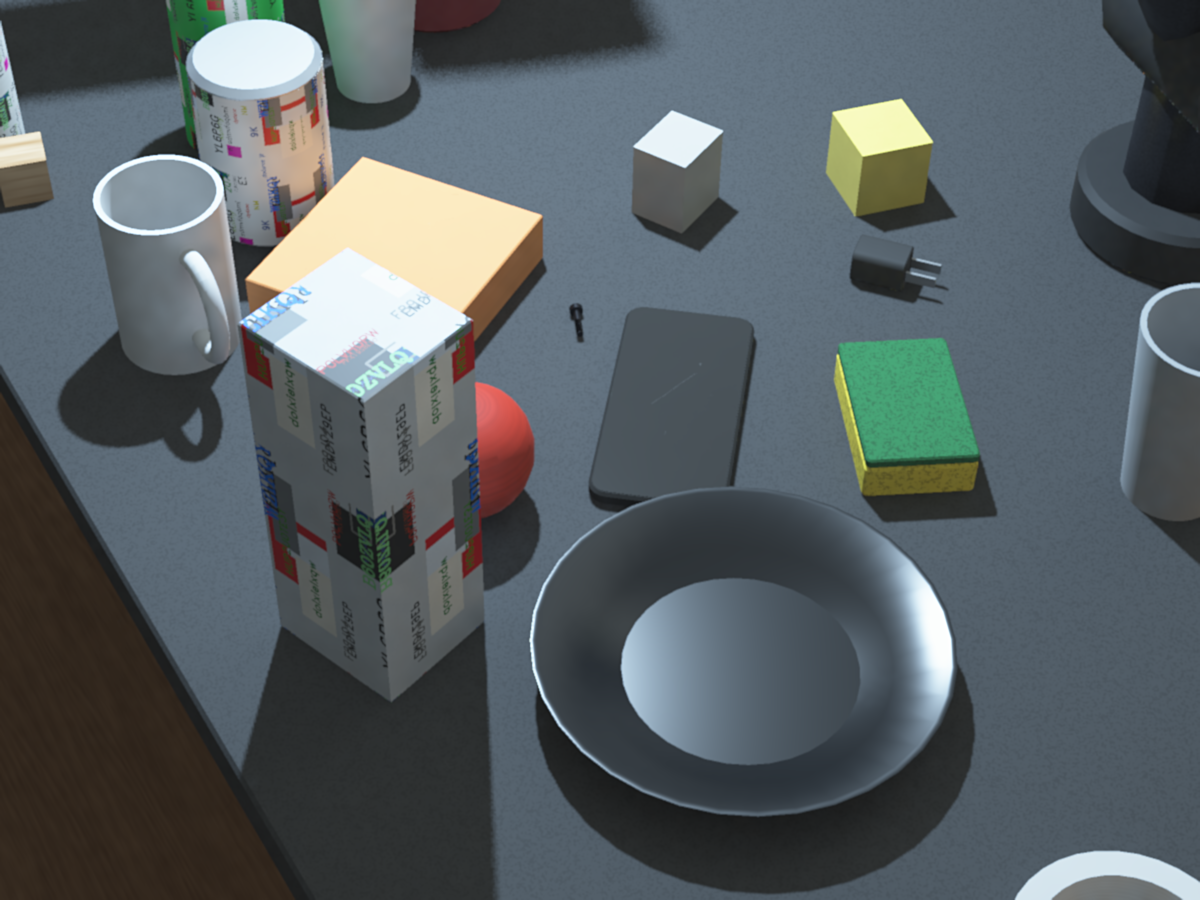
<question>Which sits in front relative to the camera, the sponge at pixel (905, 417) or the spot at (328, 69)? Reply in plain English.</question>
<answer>The sponge at pixel (905, 417) is nearer the lens.</answer>
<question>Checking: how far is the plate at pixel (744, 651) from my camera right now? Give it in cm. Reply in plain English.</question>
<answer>Roughly 99.7 cm.</answer>
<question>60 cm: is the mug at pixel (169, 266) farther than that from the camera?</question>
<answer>yes</answer>
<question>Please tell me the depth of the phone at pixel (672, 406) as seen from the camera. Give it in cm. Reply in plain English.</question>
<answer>Roughly 110.8 cm from the viewpoint.</answer>
